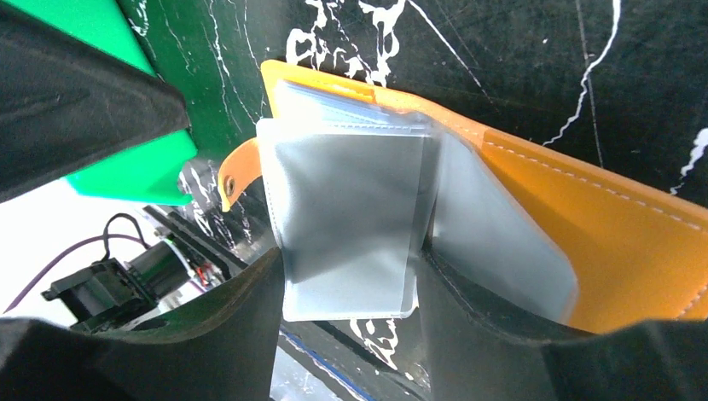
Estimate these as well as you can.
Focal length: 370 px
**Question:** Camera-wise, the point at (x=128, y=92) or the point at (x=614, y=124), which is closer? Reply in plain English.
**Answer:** It's the point at (x=614, y=124).

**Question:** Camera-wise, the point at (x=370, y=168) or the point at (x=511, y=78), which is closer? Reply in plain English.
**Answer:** It's the point at (x=511, y=78).

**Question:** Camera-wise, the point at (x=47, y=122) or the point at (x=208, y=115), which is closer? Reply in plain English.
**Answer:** It's the point at (x=47, y=122).

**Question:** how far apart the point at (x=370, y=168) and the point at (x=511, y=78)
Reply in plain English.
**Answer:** Close to 0.047 meters.

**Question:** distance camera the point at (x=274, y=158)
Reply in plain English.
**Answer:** I'd say 0.112 meters.

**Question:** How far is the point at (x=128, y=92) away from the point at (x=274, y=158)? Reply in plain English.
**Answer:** Roughly 0.067 meters in a straight line.

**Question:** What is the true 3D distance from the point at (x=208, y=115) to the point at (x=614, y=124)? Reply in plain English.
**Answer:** They're about 0.207 meters apart.

